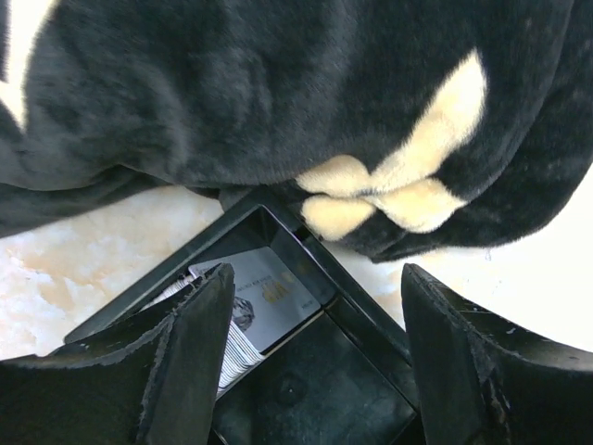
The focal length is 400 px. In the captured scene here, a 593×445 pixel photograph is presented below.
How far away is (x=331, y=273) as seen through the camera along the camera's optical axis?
0.204 meters

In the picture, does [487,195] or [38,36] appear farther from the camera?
[487,195]

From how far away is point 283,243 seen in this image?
23.0 centimetres

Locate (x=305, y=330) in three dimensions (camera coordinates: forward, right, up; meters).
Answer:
(0.261, 0.006, -0.070)

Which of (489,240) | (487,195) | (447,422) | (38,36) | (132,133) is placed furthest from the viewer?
(489,240)

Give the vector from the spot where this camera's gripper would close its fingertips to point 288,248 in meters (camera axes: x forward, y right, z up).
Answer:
(0.082, -0.012, 0.004)

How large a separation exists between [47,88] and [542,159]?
22.7 cm

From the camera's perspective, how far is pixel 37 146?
0.623ft

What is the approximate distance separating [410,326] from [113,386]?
9.4cm

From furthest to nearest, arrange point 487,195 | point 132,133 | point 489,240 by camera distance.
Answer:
point 489,240
point 487,195
point 132,133

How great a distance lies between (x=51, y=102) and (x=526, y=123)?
0.202 metres

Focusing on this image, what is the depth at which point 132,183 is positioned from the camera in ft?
0.892

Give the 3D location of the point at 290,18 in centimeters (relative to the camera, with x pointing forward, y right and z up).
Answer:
(14.7, -0.2, 7.5)

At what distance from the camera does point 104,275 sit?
271 mm

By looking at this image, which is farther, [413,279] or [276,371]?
[276,371]

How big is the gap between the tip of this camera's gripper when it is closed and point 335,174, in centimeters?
6.5

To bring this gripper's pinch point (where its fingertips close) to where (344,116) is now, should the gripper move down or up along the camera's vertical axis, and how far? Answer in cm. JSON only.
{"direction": "up", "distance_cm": 6.3}

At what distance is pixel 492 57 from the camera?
0.150 m

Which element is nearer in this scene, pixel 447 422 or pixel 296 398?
pixel 447 422

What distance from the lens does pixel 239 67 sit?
15.8 cm

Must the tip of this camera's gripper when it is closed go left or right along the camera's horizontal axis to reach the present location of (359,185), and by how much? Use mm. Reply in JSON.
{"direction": "right", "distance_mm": 24}

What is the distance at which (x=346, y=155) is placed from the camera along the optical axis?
0.185 metres

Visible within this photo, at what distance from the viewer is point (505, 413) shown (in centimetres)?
6.5

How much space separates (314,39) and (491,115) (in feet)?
0.255

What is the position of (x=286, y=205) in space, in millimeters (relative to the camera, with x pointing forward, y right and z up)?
(219, -5, 9)

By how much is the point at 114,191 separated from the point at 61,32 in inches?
5.27

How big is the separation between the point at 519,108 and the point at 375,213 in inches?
3.49
